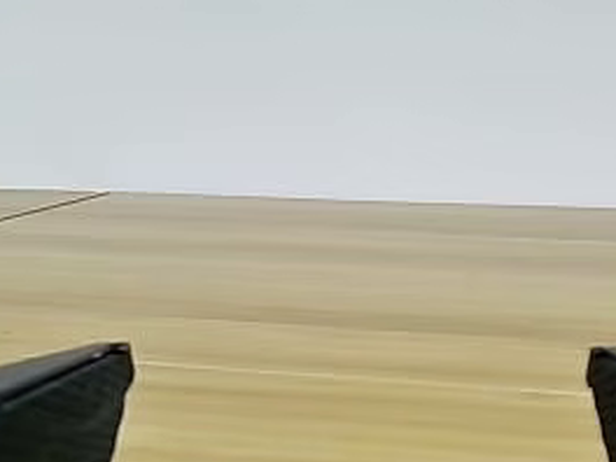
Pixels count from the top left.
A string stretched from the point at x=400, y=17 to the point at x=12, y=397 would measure 21.1 in.
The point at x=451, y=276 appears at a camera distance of 16.4 in.
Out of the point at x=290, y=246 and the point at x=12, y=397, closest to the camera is the point at x=12, y=397.
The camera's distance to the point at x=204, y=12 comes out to 23.3 in.
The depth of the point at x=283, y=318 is 14.0 in.
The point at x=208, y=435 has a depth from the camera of 9.6 in.
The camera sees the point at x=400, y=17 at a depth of 22.2 in.
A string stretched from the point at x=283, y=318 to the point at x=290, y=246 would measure 5.3 in.
